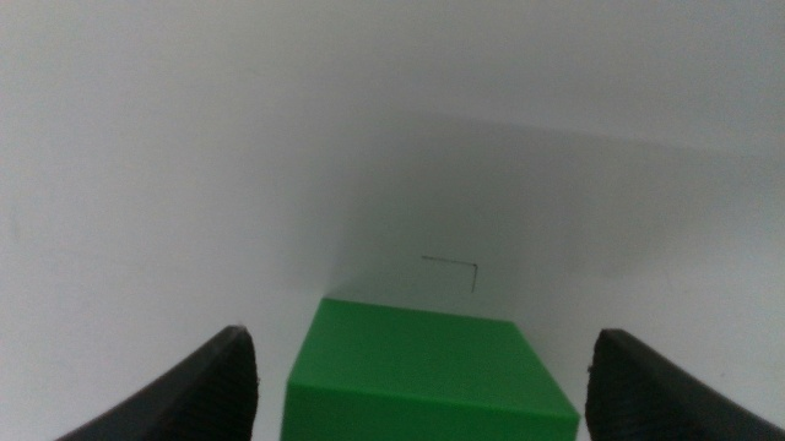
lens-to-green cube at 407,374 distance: 10 centimeters
